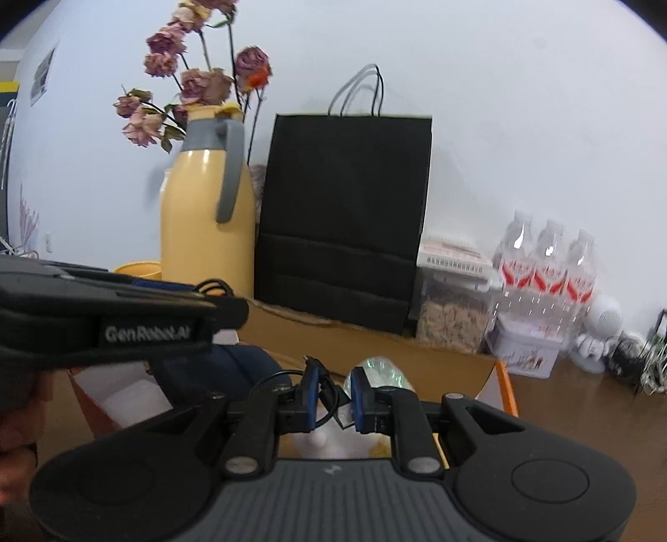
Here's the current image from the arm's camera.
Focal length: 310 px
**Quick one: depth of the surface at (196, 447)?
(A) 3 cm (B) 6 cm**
(B)

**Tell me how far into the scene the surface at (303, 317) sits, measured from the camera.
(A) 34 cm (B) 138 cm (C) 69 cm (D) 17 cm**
(A)

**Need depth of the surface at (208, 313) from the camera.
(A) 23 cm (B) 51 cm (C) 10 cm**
(C)

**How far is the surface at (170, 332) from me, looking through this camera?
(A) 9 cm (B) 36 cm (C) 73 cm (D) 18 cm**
(A)

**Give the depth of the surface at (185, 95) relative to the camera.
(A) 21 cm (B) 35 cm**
(B)

